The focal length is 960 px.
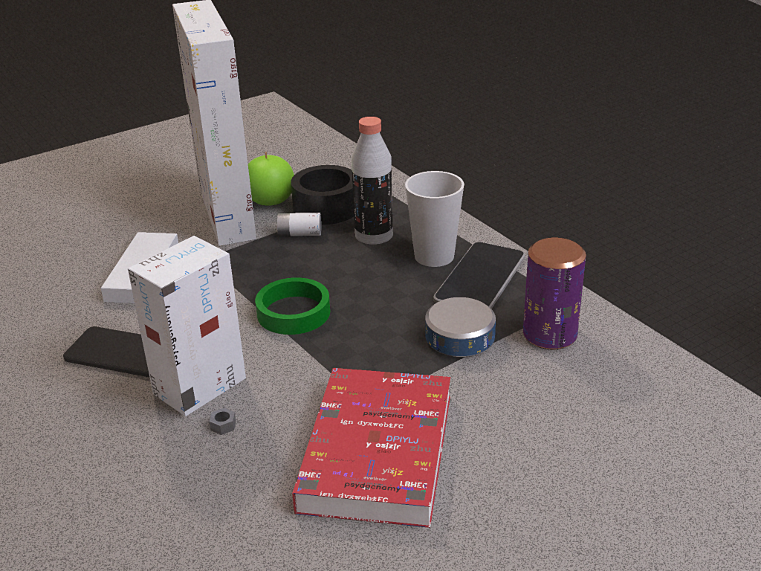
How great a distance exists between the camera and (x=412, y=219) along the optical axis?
4.213ft

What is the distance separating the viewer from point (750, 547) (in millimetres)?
890

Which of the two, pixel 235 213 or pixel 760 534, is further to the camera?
pixel 235 213

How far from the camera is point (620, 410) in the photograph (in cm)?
105.5

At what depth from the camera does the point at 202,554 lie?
0.90 metres

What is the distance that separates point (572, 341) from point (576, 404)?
10.8cm

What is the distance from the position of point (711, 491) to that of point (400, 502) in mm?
313

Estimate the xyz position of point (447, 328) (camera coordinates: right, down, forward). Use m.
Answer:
(0.079, 0.051, 1.132)

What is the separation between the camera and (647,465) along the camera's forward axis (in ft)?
3.23

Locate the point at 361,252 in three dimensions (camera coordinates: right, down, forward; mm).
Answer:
(-27, -47, 1351)

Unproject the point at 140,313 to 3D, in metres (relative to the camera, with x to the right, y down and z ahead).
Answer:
(-0.258, 0.030, 1.031)

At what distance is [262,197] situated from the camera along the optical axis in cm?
143.9

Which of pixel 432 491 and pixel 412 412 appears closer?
pixel 432 491

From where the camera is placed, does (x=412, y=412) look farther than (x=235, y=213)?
No

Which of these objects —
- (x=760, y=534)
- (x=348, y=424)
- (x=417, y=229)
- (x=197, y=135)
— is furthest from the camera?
(x=197, y=135)

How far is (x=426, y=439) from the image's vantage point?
0.98 metres

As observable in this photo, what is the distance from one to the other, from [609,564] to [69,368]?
26.01 inches

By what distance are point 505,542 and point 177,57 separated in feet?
11.29

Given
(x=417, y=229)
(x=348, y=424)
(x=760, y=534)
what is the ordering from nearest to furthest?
(x=760, y=534), (x=348, y=424), (x=417, y=229)

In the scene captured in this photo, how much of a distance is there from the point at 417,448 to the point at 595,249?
1.75 meters

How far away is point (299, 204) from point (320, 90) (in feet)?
7.56

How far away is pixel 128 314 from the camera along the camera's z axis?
1.24 m

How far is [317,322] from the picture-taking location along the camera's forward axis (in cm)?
119.7
